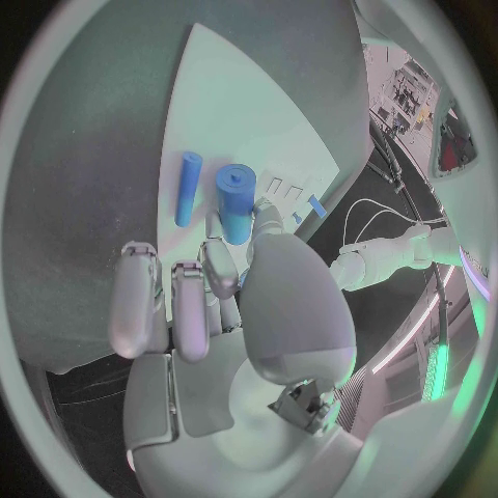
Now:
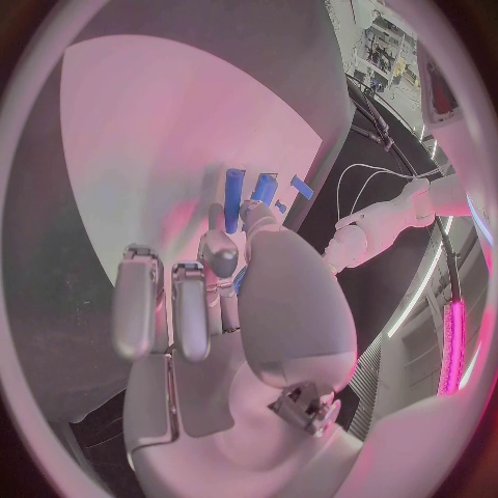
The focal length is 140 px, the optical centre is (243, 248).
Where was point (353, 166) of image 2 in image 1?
[363, 200]
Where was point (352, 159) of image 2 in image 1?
[363, 193]
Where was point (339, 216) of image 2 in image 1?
[344, 242]
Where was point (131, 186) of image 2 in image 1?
[205, 158]
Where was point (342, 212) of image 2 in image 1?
[347, 239]
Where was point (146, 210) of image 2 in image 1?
[208, 181]
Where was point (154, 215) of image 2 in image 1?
[211, 188]
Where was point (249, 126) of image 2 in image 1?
[290, 145]
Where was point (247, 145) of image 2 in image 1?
[285, 160]
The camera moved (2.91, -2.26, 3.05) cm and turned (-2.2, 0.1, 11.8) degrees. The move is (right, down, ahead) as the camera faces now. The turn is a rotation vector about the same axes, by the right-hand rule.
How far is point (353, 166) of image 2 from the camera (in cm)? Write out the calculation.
Same point in image 1: (363, 200)
Lens distortion: too large to triangulate
Estimated depth ≈ 49.5 cm
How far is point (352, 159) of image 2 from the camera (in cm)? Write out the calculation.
Same point in image 1: (363, 193)
Lens distortion: too large to triangulate
Estimated depth ≈ 49.1 cm
